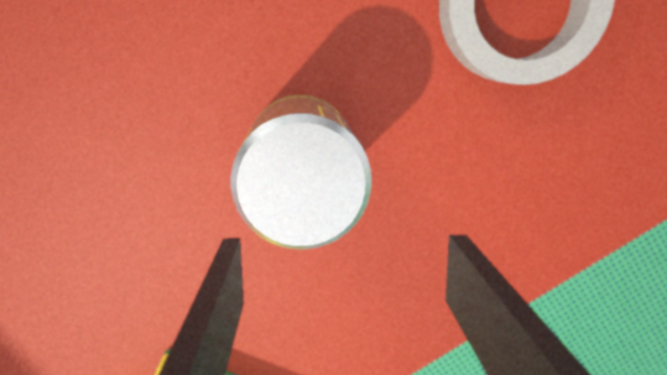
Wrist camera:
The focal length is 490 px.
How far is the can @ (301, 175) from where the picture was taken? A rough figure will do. 254 mm
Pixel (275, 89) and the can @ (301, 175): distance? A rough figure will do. 117 mm
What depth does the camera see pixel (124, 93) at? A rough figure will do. 342 mm
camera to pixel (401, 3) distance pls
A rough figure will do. 339 mm
